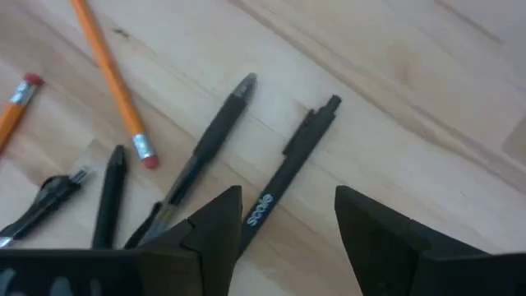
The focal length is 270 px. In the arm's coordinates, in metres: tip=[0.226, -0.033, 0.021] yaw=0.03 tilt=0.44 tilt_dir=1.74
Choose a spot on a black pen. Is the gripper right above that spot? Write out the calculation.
Black pen: at (283, 176)
Where the gripper would land: (288, 189)
Gap right in the picture ≈ -0.003 m
Gap up in the picture ≈ 0.007 m
Picture right, in the arm's axes = (cos(yaw), sin(yaw)) = (cos(0.03), sin(0.03)) = (1.000, 0.030)
Picture up, in the arm's axes = (-sin(yaw), cos(yaw)) = (-0.030, 1.000)
Move = gap right · picture right + gap up · picture up = -0.003 · (1.000, 0.030) + 0.007 · (-0.030, 1.000) = (-0.003, 0.007) m
New position = tip + move = (0.226, -0.033) + (-0.003, 0.007) = (0.223, -0.026) m
Length of the move = √((-0.003)² + 0.007²) = 0.008 m
Lined up (within 0.02 m)? 0.008 < 0.02, so yes
